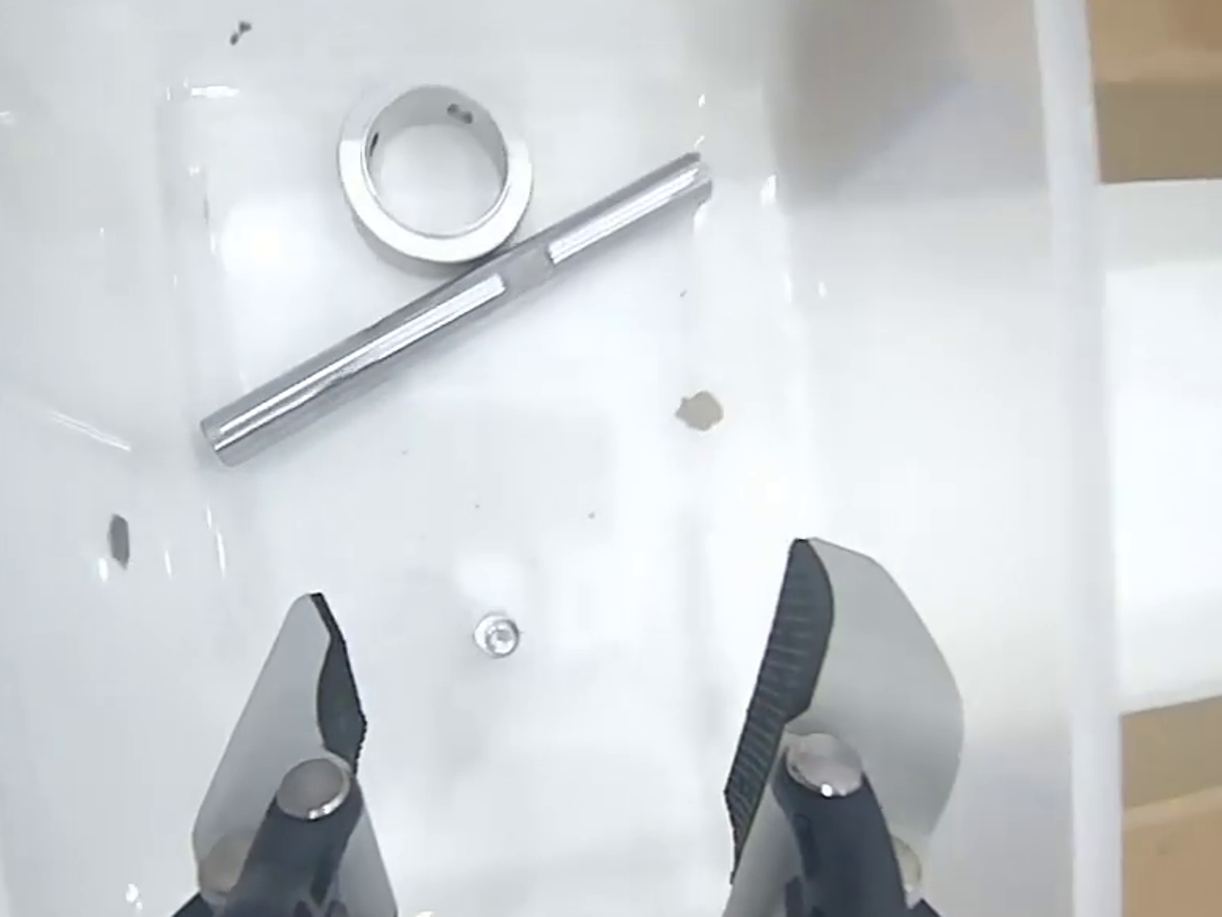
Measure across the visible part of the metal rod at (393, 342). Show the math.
Real size ≈ 16.2 cm
Edges: (211, 446), (705, 167)
Size in pixels = √((705 - 211)² + (446 - 167)²) = 567 px
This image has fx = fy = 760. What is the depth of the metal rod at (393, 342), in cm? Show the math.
Distance = focal length × real size / size in pixels = 760 × 16.2 / 567 = 21.7 cm
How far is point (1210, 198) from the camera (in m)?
0.256
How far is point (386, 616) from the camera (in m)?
0.214
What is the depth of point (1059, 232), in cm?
13.3
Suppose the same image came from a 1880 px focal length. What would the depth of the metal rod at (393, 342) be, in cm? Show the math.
Distance = focal length × real size / size in pixels = 1880 × 16.2 / 567 = 53.7 cm
